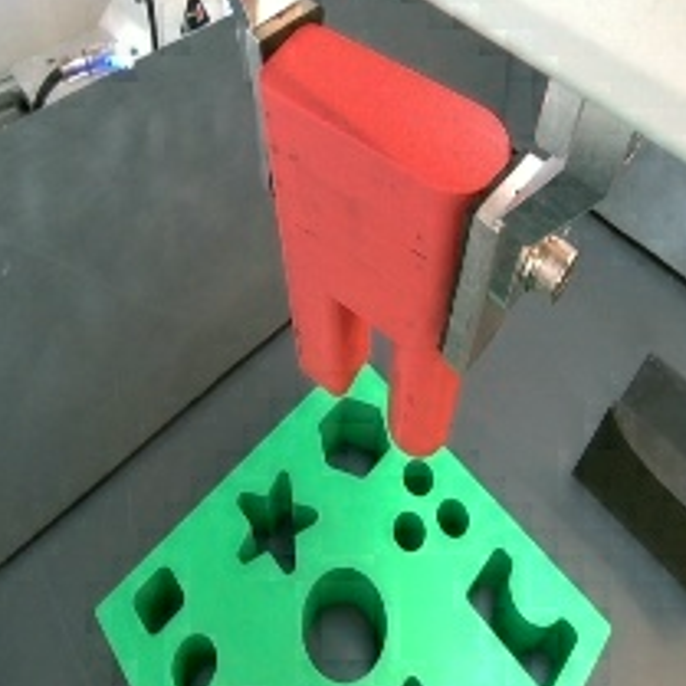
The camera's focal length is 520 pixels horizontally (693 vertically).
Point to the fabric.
I don't see any fabric in this image.

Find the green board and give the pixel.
x=224, y=631

